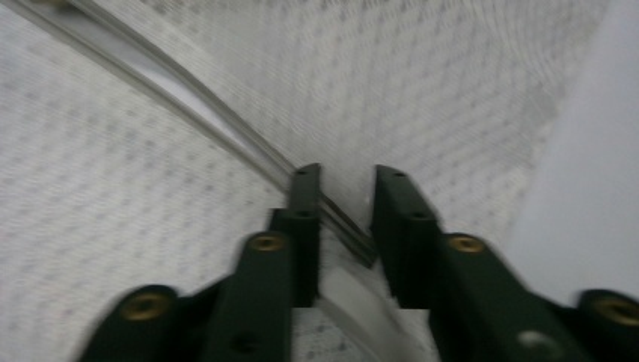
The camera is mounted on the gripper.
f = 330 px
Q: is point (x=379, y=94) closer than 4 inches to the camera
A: nope
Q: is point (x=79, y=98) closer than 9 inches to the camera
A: yep
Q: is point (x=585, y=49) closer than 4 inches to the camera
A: nope
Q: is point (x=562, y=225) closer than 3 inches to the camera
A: nope
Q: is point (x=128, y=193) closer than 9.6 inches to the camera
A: yep
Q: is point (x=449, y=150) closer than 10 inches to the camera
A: yep
